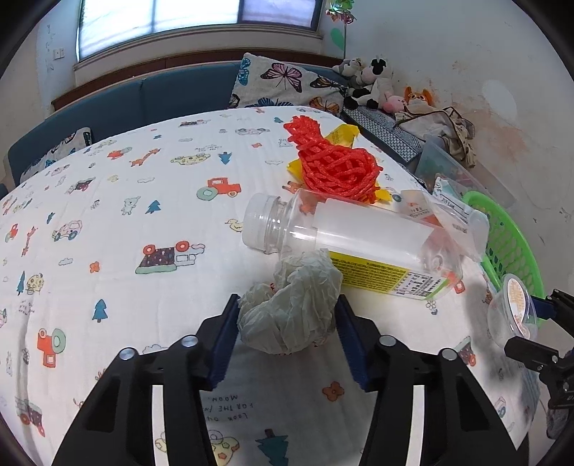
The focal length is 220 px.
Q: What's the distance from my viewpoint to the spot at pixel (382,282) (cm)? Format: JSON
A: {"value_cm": 14.1}
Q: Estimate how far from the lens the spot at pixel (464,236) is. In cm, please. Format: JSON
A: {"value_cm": 13.4}
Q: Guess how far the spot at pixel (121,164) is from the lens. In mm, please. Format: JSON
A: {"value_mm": 229}
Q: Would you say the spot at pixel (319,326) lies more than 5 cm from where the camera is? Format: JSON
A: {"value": true}
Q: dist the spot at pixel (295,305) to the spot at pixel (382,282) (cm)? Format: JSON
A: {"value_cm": 7.7}
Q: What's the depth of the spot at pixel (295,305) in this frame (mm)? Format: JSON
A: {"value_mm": 95}
